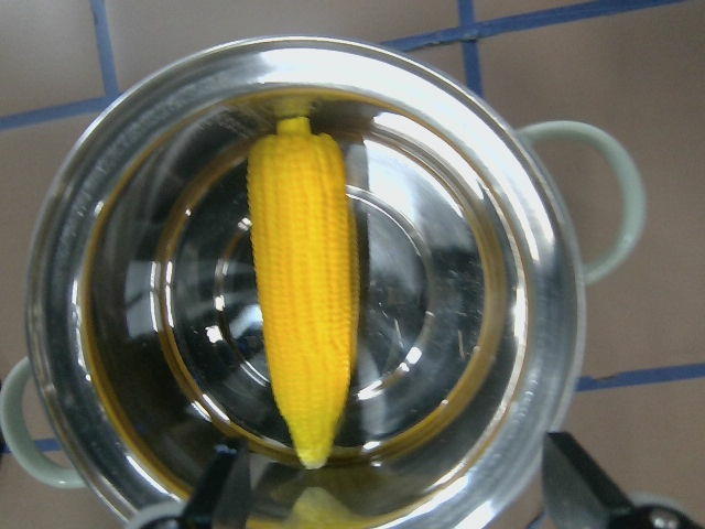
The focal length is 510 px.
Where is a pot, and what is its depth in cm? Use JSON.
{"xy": [150, 371], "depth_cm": 27.5}
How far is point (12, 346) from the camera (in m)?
0.38
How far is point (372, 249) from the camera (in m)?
0.30
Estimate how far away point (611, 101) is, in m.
0.32
